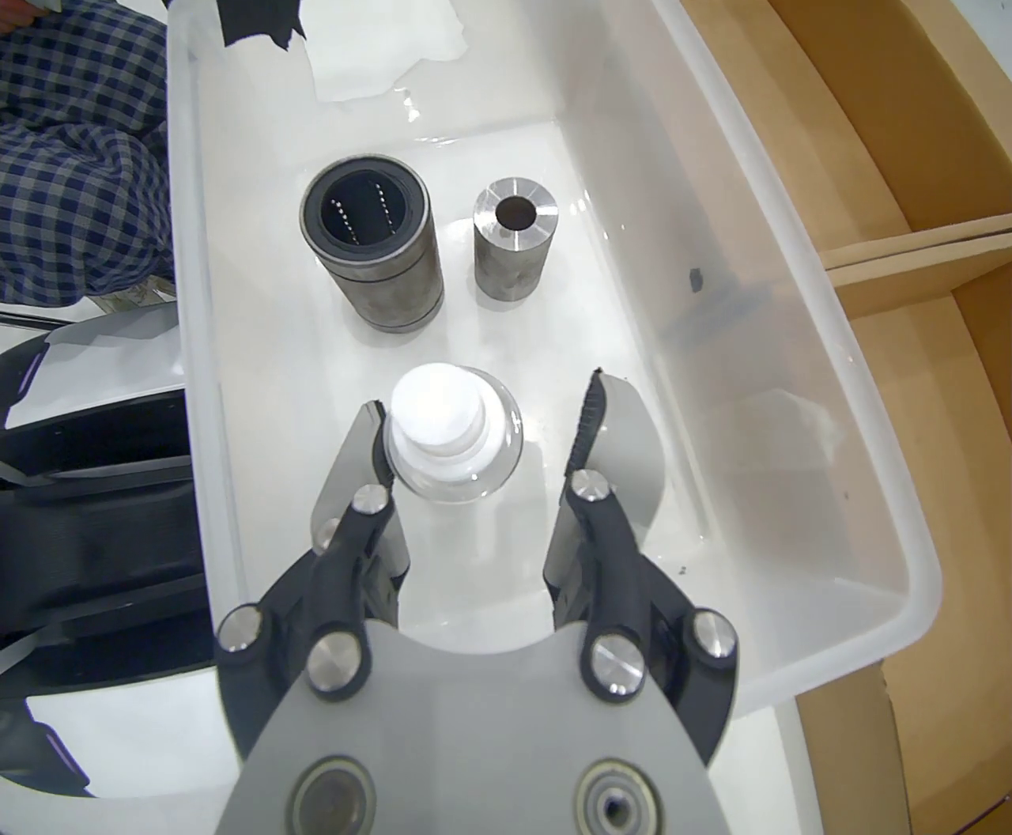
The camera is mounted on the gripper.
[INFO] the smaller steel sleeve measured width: 36 mm
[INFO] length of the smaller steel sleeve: 59 mm
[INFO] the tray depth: 120 mm
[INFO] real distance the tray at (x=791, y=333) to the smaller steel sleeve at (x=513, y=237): 113 mm
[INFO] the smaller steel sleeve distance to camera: 166 mm
